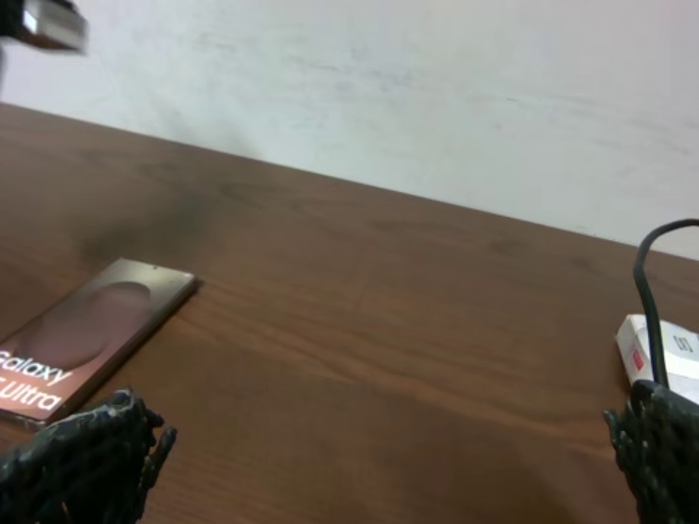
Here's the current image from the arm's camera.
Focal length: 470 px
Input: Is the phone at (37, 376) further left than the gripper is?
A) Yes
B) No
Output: A) Yes
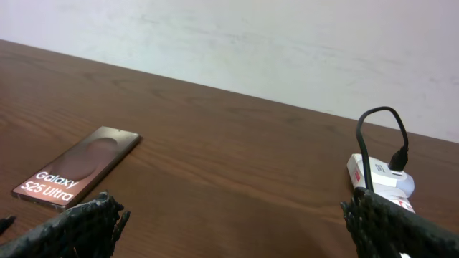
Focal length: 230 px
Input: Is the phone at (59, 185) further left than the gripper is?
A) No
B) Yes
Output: B) Yes
